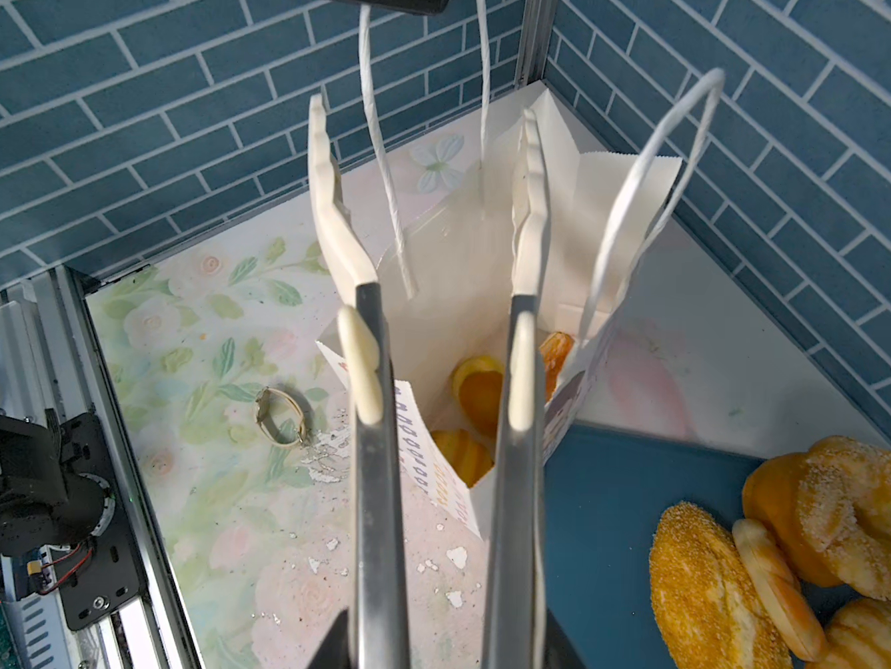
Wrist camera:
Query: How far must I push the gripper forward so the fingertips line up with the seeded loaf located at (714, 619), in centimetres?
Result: 18.1
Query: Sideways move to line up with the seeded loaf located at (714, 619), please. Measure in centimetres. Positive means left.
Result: -23.0
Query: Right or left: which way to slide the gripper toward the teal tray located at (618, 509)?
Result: right
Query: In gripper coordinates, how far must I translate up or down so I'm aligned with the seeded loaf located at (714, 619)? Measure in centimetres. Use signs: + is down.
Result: 24.7
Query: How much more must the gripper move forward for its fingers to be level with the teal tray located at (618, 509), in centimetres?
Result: 29.2
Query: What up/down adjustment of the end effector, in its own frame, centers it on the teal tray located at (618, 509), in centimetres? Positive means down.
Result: 23.7
